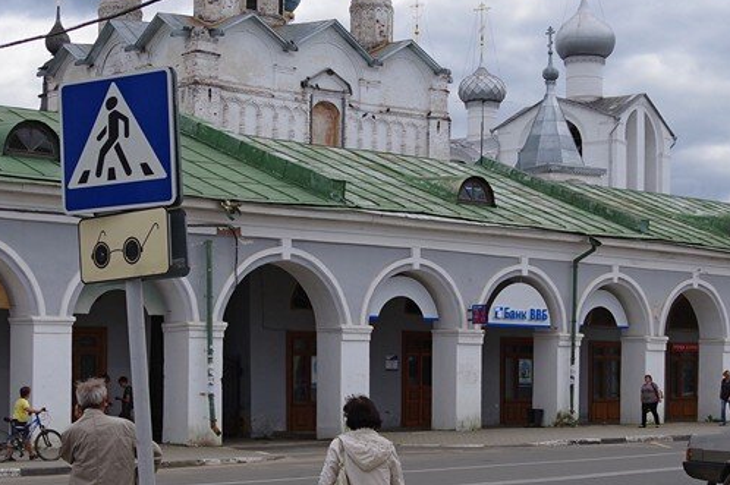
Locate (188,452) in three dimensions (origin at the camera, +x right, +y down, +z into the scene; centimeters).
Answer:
(-353, 419, 2924)

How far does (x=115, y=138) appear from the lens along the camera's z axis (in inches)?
314

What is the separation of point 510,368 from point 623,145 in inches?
1397

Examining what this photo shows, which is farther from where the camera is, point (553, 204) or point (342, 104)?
point (342, 104)

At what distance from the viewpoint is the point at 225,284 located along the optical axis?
31.1 m

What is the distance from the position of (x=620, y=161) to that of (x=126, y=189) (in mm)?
67206

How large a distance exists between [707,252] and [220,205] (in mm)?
16947

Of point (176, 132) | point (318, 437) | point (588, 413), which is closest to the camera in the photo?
point (176, 132)

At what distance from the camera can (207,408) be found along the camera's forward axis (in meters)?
30.9

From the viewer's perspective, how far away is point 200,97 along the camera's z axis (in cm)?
5284

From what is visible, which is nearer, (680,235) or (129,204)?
(129,204)

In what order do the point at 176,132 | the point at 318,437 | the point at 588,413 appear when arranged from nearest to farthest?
1. the point at 176,132
2. the point at 318,437
3. the point at 588,413

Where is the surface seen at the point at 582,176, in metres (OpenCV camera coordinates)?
(9.60, -2.89, 64.93)

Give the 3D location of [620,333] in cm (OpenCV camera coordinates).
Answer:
(731, 259, 4170)

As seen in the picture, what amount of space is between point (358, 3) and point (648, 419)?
26.3 metres

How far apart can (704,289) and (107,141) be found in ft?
119

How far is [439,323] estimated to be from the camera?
119 ft

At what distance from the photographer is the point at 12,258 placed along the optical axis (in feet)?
93.2

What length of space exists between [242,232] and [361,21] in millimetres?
30296

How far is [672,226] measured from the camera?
43.9m

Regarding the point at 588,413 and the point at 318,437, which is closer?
the point at 318,437

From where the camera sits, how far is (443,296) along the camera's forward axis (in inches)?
1414

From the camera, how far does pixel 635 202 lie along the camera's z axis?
47.3m
